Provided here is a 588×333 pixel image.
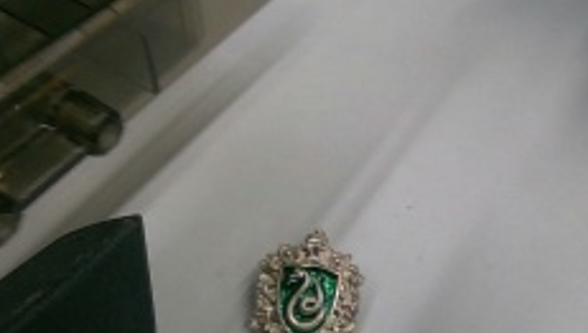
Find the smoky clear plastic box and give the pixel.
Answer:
(24, 34)

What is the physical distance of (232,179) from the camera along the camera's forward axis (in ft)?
0.709

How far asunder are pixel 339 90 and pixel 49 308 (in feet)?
0.629

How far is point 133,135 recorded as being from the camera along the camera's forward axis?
8.99 inches

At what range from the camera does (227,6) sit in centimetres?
14.9

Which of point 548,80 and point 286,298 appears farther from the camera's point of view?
point 548,80

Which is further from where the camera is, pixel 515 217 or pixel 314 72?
pixel 314 72

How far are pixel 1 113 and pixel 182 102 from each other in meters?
0.136

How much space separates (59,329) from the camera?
69mm

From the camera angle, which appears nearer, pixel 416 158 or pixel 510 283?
pixel 510 283

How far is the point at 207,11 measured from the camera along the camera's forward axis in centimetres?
14.2

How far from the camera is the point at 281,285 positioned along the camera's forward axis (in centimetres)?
17.8

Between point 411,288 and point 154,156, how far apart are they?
110mm

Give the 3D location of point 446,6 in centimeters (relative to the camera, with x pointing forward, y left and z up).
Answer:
(28.5, -8.0, 8.4)

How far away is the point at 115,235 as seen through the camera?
0.082 meters

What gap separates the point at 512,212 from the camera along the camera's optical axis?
20.7 centimetres

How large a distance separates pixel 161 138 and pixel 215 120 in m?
0.022

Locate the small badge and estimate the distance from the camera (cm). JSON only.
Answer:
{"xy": [309, 298], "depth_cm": 17.5}

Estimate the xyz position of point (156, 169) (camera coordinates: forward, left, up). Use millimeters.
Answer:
(219, 51, -1)
